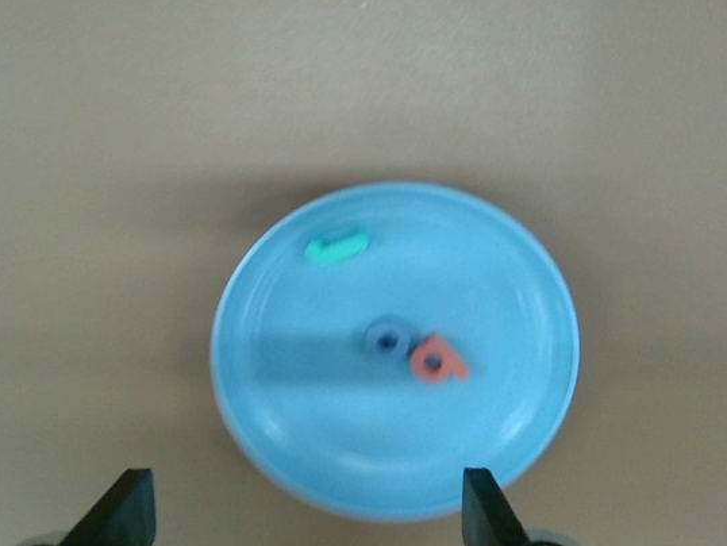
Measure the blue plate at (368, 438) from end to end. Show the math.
Physical size ≈ 19.8 cm
Endpoints: (211, 352), (577, 352)
Size in pixels = 577 − 211 = 366 px
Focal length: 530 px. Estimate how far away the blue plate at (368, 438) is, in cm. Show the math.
Depth = focal length × physical size ÷ size in pixels = 530 × 19.8 ÷ 366 = 28.7 cm
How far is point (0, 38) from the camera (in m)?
0.267
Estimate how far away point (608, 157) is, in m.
0.275
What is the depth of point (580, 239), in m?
0.287
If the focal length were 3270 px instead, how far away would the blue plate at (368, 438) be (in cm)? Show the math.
Depth = focal length × physical size ÷ size in pixels = 3270 × 19.8 ÷ 366 = 176.9 cm
